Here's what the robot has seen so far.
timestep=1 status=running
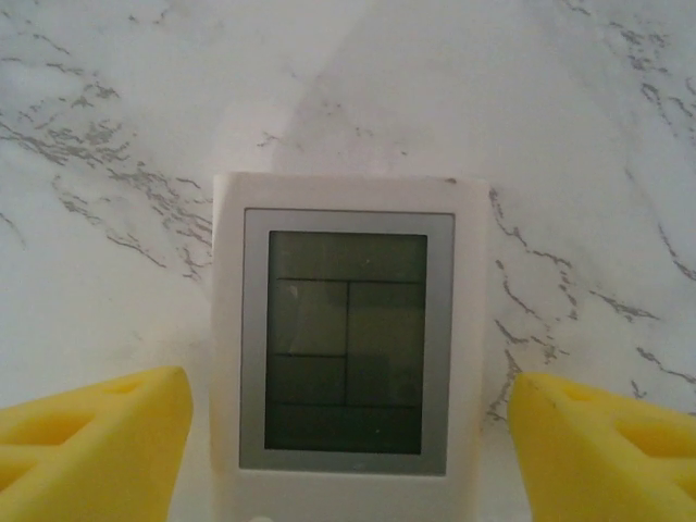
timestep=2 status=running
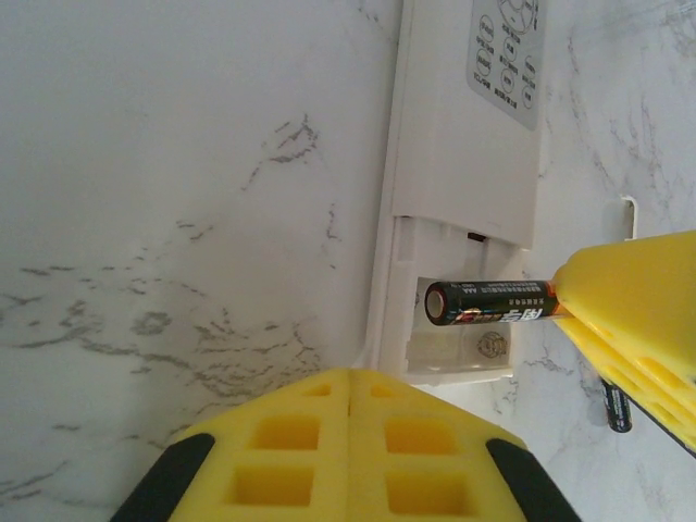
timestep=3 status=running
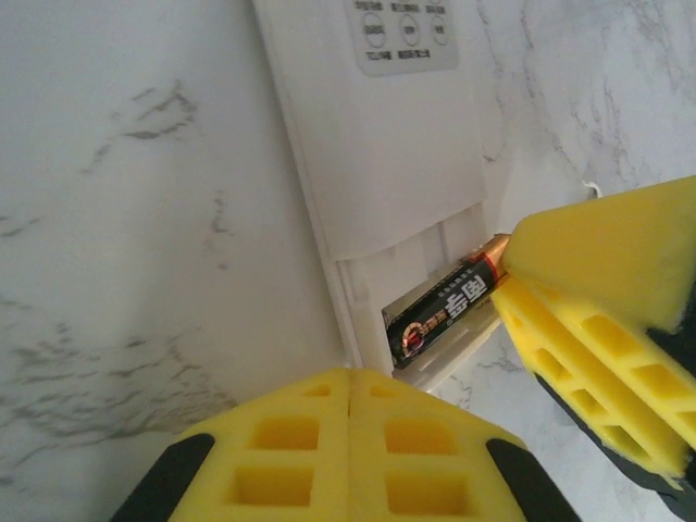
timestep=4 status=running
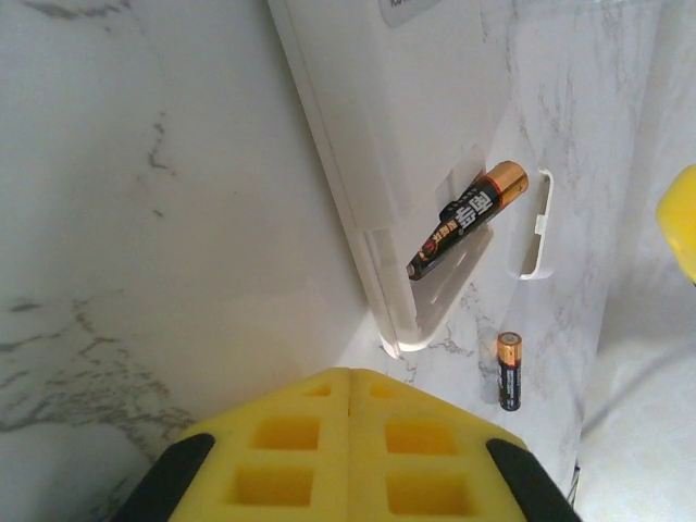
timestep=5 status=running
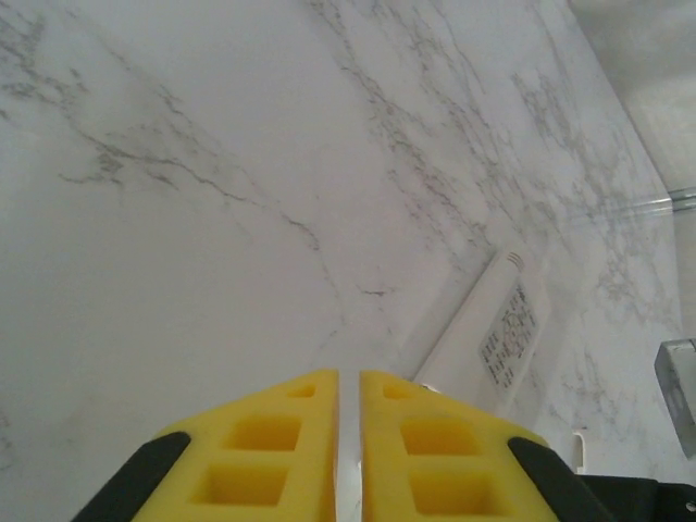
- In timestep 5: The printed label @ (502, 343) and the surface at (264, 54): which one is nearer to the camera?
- the surface at (264, 54)
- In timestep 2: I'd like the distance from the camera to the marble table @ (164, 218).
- 7.2 centimeters
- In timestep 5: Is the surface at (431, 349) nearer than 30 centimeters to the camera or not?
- yep
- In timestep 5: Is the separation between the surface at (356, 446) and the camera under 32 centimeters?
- yep
